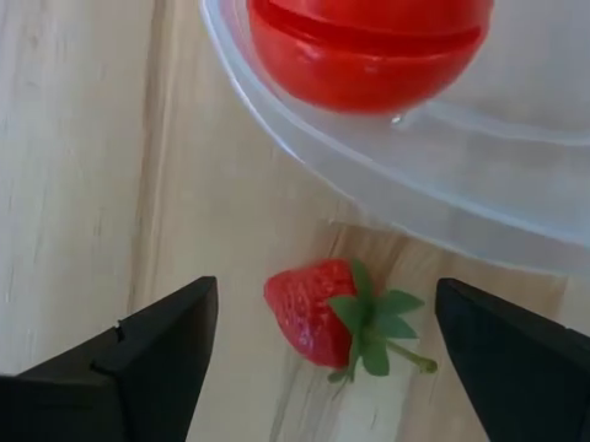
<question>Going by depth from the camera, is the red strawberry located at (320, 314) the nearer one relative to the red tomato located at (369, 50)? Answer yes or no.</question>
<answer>No.</answer>
